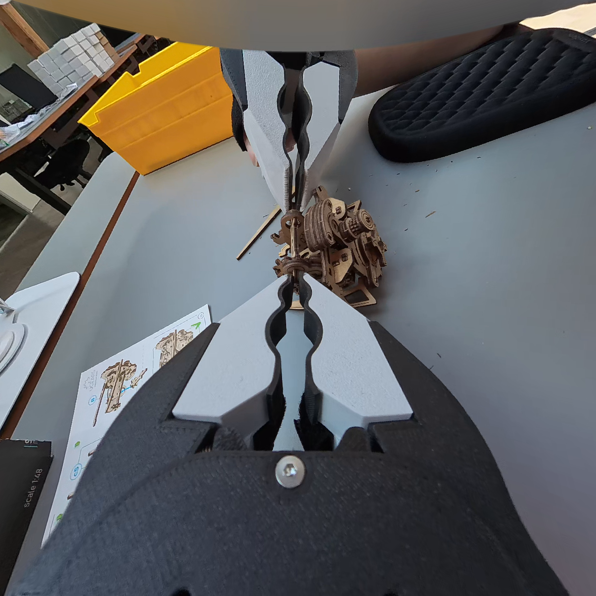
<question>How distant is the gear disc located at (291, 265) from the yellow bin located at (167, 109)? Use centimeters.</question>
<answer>around 38.5 centimeters</answer>
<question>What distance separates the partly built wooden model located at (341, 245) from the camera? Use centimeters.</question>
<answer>around 14.5 centimeters</answer>
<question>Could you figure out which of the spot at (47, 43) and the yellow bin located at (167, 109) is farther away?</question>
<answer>the spot at (47, 43)</answer>
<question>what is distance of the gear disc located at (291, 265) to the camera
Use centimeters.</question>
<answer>around 14.4 centimeters</answer>
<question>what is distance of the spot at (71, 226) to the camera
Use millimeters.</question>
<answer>around 454 millimeters</answer>
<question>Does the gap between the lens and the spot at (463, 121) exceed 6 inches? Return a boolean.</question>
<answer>true</answer>
